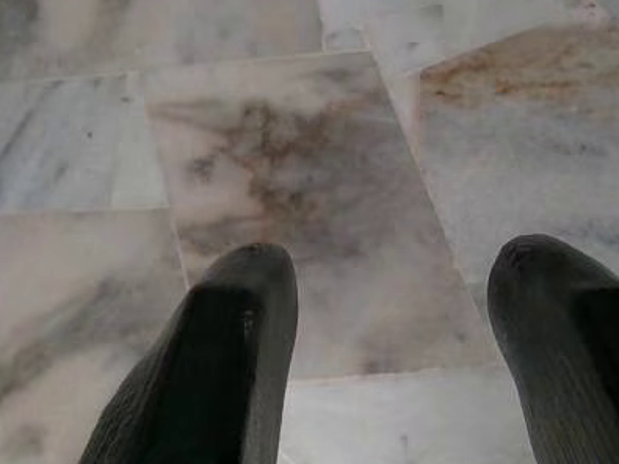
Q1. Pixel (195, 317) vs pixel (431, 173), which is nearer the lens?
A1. pixel (195, 317)

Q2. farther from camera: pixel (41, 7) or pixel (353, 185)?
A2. pixel (41, 7)

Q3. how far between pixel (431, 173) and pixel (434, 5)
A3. 24.5 centimetres

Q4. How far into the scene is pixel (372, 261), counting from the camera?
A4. 75.1 centimetres

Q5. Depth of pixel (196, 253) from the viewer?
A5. 80.0 centimetres

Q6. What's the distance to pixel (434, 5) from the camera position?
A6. 84.2 centimetres

